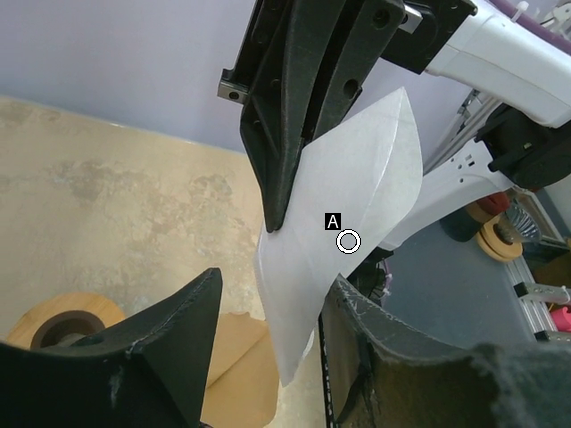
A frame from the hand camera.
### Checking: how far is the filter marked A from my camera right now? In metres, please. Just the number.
0.124

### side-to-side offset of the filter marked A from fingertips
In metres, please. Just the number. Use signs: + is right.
0.029

